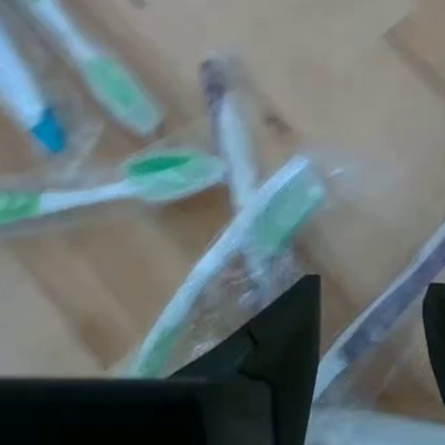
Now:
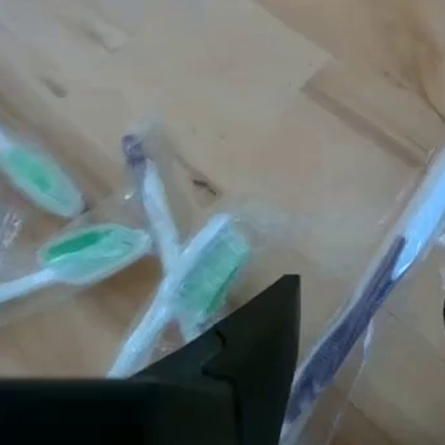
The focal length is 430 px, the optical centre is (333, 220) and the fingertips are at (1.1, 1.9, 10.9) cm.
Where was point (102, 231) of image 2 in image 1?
[182, 156]
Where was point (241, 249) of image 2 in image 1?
[315, 194]
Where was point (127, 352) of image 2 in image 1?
[199, 273]
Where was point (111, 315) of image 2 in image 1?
[180, 234]
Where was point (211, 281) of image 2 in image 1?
[284, 219]
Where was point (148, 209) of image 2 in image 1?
[223, 140]
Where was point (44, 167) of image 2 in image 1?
[125, 83]
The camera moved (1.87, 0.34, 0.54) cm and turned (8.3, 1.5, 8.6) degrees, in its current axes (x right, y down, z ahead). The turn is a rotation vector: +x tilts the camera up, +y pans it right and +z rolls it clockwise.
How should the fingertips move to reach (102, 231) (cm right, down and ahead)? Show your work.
In image 1: (182, 156)
Lens distortion: small
Corrected for the turn = (182, 156) rotated by (-8.3, -1.5, -8.6) degrees = (167, 242)
Disparity in x = 167 - 102 = 65 px
Pixels from centre = 167 - 333 = -166 px
Depth = (focal length * move right - pixels from centre * move ahead) / disparity = (430 * 1.87 - (-166) * 0.54) / 65 = (804.1 - (-89.64)) / 65 = 893.74 / 65 = 13.7 cm
Right of the camera = (x - centre x) * depth / focal length = (102 - 333) * 13.7 / 430 = -7.4 cm
Down from the camera = (y - centre y) * depth / focal length = (231 - 220) * 13.7 / 430 = 0.4 cm
From the fingertips = (right, down, depth) - fingertips = (-7.4, 0.4, 13.7) - (1.1, 1.9, 10.9) = (-8.5, -1.5, 2.8) cm
Between the fingers? no
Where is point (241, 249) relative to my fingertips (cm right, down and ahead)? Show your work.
In image 1: (315, 194)
Lens distortion: small
Corrected for the turn = (315, 194) rotated by (-8.3, -1.5, -8.6) degrees = (305, 260)
Disparity in x = 305 - 241 = 64 px
Pixels from centre = 305 - 333 = -28 px
Depth = (focal length * move right - pixels from centre * move ahead) / disparity = (430 * 1.87 - (-28) * 0.54) / 64 = (804.1 - (-15.12)) / 64 = 819.22 / 64 = 12.8 cm
Right of the camera = (x - centre x) * depth / focal length = (241 - 333) * 12.8 / 430 = -2.7 cm
Down from the camera = (y - centre y) * depth / focal length = (249 - 220) * 12.8 / 430 = 0.9 cm
From the fingertips = (right, down, depth) - fingertips = (-2.7, 0.9, 12.8) - (1.1, 1.9, 10.9) = (-3.8, -1.0, 1.9) cm
Between the fingers? no
